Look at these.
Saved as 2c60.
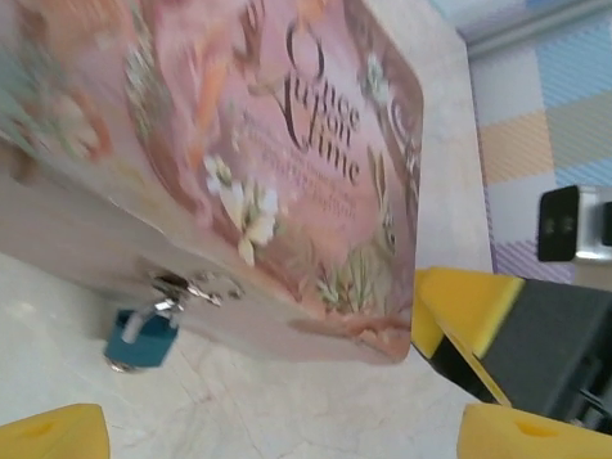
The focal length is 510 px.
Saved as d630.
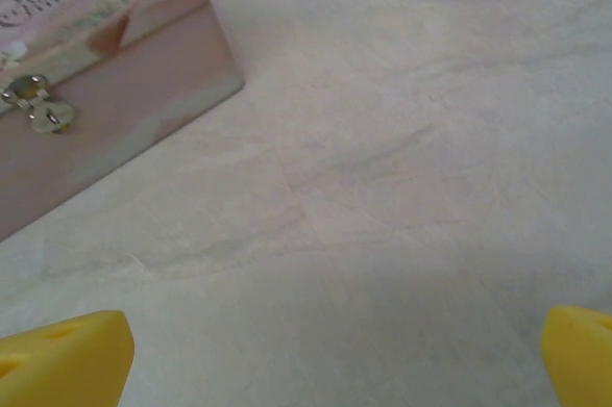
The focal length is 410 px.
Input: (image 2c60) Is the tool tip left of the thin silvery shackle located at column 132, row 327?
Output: no
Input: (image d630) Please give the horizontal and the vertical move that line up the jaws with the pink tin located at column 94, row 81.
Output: Approximately 14 centimeters to the left and 2 centimeters up.
